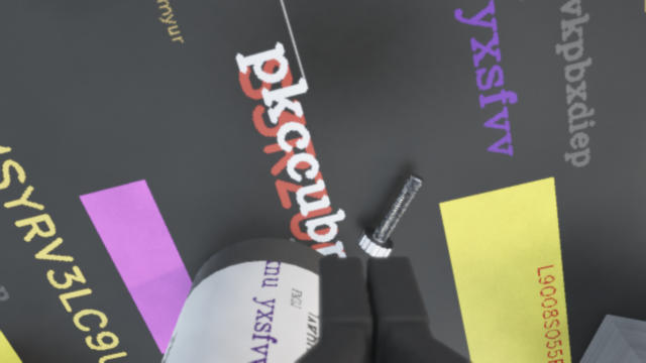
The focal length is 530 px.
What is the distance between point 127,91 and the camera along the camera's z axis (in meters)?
0.166

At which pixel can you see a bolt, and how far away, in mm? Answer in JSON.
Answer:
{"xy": [380, 235], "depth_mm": 179}

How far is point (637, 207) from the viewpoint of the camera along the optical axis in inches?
7.17

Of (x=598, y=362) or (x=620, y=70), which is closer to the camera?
(x=620, y=70)

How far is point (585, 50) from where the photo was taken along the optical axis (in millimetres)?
159

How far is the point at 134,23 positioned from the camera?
0.515 ft

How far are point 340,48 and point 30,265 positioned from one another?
13.9cm

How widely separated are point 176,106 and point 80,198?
0.050 meters

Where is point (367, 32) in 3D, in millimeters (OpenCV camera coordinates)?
(13, -45, 158)

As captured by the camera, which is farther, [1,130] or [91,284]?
[91,284]

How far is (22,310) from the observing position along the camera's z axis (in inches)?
8.01

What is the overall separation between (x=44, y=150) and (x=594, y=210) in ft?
0.618

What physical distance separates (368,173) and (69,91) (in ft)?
0.328

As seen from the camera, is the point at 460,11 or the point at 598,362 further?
the point at 598,362

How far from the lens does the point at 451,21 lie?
0.156 meters

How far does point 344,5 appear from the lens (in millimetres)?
154

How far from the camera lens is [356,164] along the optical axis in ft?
0.578

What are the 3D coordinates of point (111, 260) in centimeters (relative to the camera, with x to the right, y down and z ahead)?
(-7.8, 2.9, 19.3)
